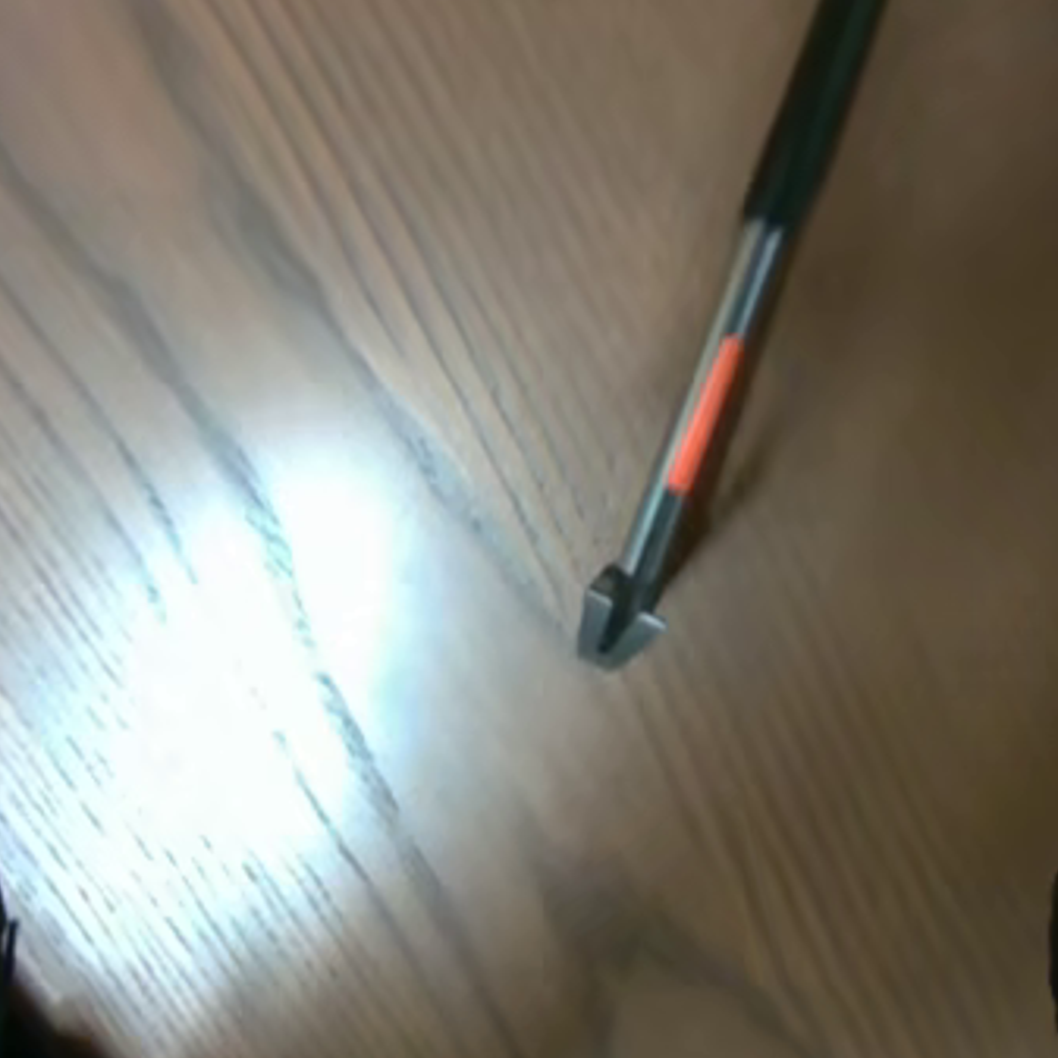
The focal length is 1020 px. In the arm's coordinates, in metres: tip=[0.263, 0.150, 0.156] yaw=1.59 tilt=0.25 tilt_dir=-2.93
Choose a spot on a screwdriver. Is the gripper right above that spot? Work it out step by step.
Screwdriver: pixel (623, 626)
Where the gripper would land: (580, 540)
Error right in the image ≈ 0.011 m
Error up in the image ≈ -0.017 m
Image right, in the arm's axes = (cos(yaw), sin(yaw)) = (cos(1.59), sin(1.59)) = (-0.019, 1.000)
Image up, in the arm's axes = (-sin(yaw), cos(yaw)) = (-1.000, -0.019)
Move = error right × image right + error up × image up = 0.011 × (-0.019, 1.000) + (-0.017) × (-1.000, -0.019) = (0.017, 0.011) m
Target = tip + move = (0.263, 0.150) + (0.017, 0.011) = (0.280, 0.161) m
Length of the move = √(0.017² + 0.011²) = 0.02025 m
Lined up (within 0.02 m)? 0.02025 ≥ 0.02, so no
